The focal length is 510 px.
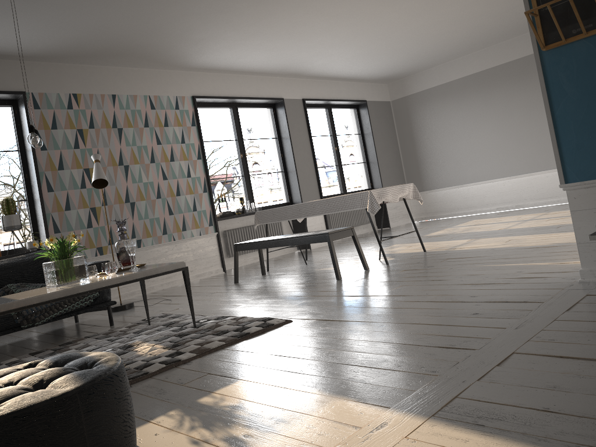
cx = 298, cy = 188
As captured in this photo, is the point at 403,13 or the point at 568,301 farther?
the point at 403,13

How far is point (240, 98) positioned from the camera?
8138 mm

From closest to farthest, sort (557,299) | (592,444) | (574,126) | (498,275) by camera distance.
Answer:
1. (592,444)
2. (557,299)
3. (574,126)
4. (498,275)

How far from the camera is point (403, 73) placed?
10.3 m

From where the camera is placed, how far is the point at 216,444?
1754 mm

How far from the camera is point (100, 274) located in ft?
12.9

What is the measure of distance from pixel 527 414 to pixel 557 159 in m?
1.97

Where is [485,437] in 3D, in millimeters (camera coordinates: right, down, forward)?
(539, 715, 1478)

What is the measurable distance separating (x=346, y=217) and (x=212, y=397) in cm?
765

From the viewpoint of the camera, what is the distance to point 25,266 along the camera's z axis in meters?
4.67

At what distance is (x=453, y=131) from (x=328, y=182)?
45.2 m

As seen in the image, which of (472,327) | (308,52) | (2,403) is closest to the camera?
(2,403)

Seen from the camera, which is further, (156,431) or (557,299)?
(557,299)

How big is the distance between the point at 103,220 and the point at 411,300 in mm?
4341

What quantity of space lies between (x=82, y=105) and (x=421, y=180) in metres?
6.84

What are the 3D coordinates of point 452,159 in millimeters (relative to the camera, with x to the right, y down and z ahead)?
(3050, -563, 10162)

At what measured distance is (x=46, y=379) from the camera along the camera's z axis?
1670mm

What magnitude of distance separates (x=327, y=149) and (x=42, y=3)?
51.7m

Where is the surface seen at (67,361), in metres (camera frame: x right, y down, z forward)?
(-0.85, 0.64, 1.90)

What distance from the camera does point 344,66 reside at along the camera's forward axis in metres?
8.89

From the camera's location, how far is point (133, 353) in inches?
129

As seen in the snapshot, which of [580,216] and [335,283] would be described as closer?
[580,216]

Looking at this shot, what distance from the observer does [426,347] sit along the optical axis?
2386 millimetres
